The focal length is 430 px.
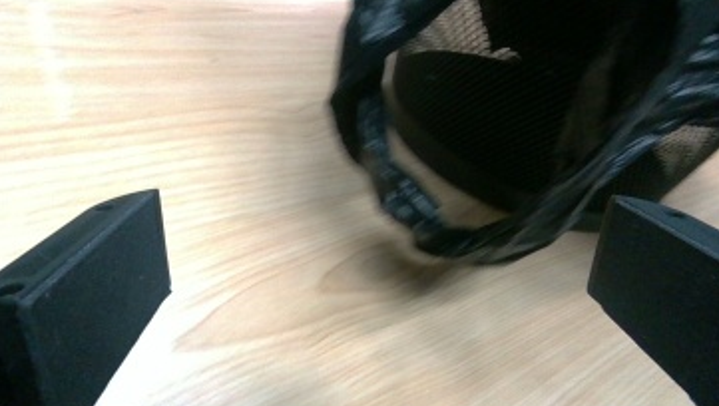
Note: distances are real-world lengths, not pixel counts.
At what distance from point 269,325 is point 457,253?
0.071 m

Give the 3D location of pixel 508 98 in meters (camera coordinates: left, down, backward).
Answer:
(-0.069, -0.049, -0.204)

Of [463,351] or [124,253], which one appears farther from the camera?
[463,351]

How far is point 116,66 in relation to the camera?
0.253m

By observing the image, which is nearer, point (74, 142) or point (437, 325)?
point (437, 325)

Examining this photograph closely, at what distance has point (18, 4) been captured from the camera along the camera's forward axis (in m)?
0.282

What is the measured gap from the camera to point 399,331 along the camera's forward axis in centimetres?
16.5

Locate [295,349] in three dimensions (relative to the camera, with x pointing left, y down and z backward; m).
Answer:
(0.022, 0.050, -0.149)

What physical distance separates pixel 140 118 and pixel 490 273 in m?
0.192

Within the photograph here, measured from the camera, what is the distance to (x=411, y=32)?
13.9cm

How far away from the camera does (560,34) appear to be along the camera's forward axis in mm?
180

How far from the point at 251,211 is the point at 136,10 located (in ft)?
0.753

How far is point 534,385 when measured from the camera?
0.162 m

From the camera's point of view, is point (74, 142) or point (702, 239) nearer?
point (702, 239)

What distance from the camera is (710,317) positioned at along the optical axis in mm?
69

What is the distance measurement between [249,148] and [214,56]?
0.106 meters

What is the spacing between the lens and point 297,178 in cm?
21.7
